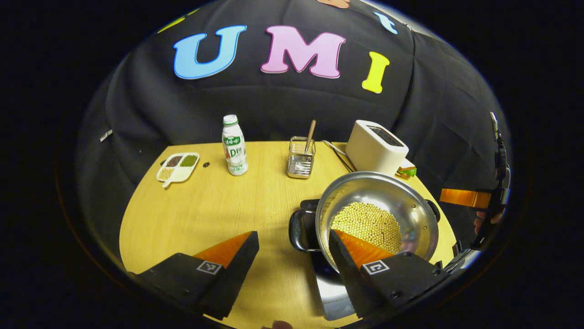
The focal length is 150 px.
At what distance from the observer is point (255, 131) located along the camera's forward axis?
0.663m

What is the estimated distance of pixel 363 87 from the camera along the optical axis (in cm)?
56.3

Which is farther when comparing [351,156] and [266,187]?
[351,156]

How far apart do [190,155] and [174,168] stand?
95 millimetres

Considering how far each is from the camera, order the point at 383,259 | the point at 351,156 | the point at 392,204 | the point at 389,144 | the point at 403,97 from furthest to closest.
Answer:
the point at 403,97 > the point at 351,156 > the point at 389,144 > the point at 392,204 > the point at 383,259

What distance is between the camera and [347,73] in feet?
1.678

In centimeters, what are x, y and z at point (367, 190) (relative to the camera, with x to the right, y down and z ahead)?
(17.6, 6.1, 30.4)

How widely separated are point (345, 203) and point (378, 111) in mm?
701

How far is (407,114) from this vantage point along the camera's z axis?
0.611 metres

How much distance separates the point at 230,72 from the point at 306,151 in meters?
0.491

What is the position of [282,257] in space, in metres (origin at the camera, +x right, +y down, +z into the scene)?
(-0.019, 0.207, 0.247)

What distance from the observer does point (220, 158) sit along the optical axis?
0.502 metres

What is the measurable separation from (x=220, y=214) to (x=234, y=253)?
27.0cm

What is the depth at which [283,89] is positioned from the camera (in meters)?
0.556

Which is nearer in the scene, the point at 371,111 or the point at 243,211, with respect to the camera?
the point at 243,211

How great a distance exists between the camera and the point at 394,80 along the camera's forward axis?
0.532 meters

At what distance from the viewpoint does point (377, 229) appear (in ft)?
0.831

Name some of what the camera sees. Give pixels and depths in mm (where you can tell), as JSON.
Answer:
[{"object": "black induction cooktop", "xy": [335, 292]}, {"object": "divided dish", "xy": [178, 165], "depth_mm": 412}, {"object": "wooden table", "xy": [205, 214], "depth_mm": 308}, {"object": "wire utensil holder", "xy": [301, 157]}, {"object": "drink bottle", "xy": [234, 145], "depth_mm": 367}, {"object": "steel pot", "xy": [381, 192], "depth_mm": 298}]
